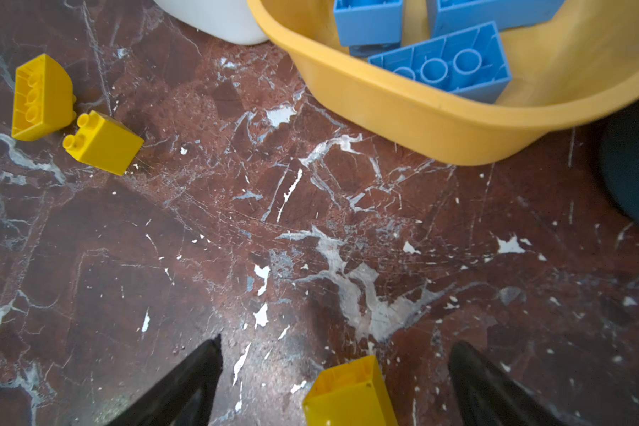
Destination is the yellow tub seen at (x=588, y=61). Moving the chunky yellow lego seen at (x=103, y=145) there: closer to the camera or farther from the camera?
Answer: closer
which way does the chunky yellow lego seen at (x=103, y=145) need to move to get to the yellow tub seen at (x=588, y=61)? left or right?
Answer: right
To put the yellow tub seen at (x=588, y=61) at the chunky yellow lego seen at (x=103, y=145), which way in the frame must it move? Answer with up or down.
Answer: down
